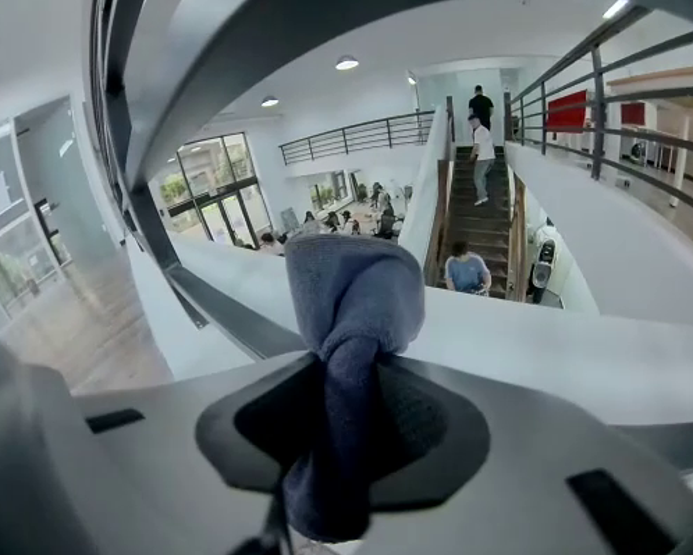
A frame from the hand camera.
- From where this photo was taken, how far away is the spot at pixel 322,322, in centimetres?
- 11.6 centimetres
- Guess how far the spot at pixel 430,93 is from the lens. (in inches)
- 192.1 inches
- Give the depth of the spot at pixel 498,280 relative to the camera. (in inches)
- 122.4 inches
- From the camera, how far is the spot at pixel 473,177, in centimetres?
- 387.8 centimetres
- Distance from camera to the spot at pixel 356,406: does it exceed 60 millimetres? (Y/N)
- Y
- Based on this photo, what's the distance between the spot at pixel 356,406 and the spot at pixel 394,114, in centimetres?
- 683.0 centimetres
